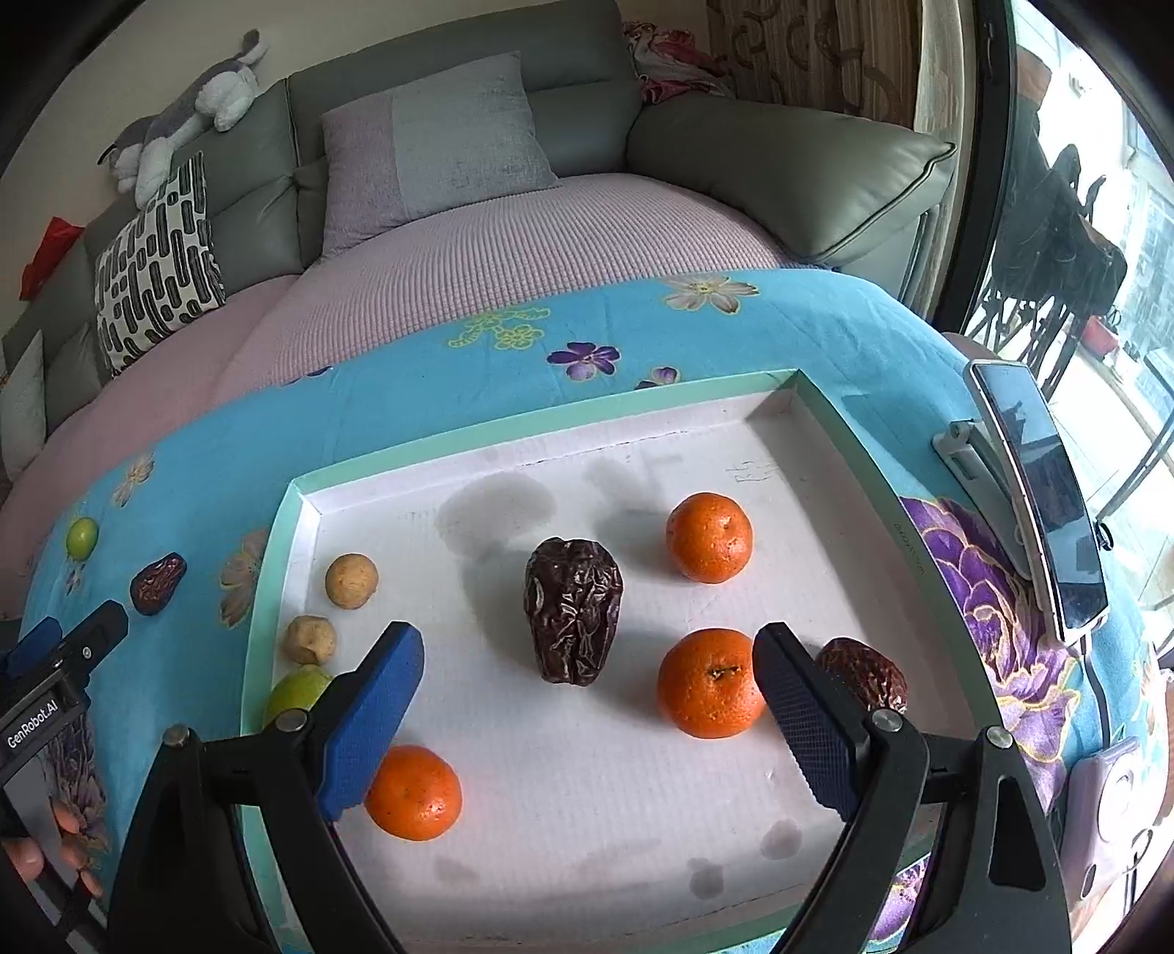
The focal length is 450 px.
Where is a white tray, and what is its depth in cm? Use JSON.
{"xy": [605, 829], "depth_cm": 12.9}
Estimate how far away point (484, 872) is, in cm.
12.1
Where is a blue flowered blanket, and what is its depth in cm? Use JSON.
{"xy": [205, 494], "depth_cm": 26.4}
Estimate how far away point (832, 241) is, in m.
0.373
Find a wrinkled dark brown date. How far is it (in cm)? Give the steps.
Position in the image: (572, 577)
Opposite edges: (565, 682), (577, 539)
Size in the image = √((577 − 565)² + (682 − 539)²) = 144 px
Actual size ≈ 5.2 cm
Depth = focal length × actual size ÷ size in the image = 450 × 5.2 ÷ 144 = 16.2 cm
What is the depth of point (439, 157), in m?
0.524
